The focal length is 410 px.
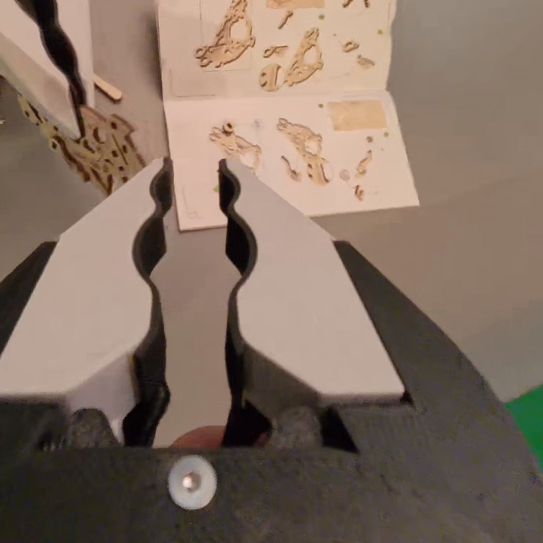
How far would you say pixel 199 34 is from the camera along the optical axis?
23.2cm

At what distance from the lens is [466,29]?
33.2 centimetres

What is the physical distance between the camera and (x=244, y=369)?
0.077 m

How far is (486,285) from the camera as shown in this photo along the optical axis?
1.001ft

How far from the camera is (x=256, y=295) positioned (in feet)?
0.273

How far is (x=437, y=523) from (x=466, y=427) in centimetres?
1.8

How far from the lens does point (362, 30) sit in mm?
271

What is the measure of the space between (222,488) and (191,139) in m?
0.229

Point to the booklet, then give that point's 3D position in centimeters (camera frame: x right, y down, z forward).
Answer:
(284,135), at (0.7, -9.4, 26.9)

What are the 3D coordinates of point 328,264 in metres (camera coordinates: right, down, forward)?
(0.011, -0.003, 0.093)

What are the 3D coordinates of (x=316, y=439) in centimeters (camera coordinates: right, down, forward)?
(0.5, 2.2, 6.4)

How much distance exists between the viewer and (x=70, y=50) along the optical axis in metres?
0.158

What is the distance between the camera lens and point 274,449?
0.196ft
